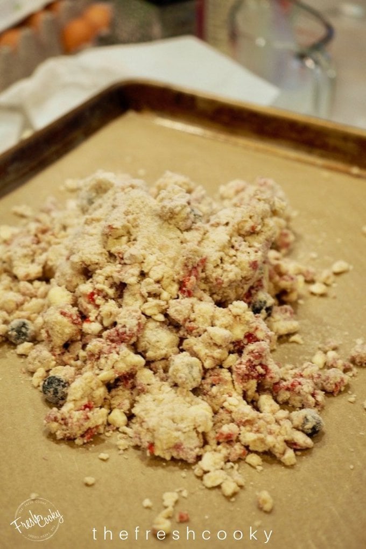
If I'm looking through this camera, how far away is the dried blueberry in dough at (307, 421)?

Roughly 41.0 centimetres.

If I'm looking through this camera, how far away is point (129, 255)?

Roughly 43.2 centimetres.

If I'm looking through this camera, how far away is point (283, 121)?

Roughly 58.5 centimetres.

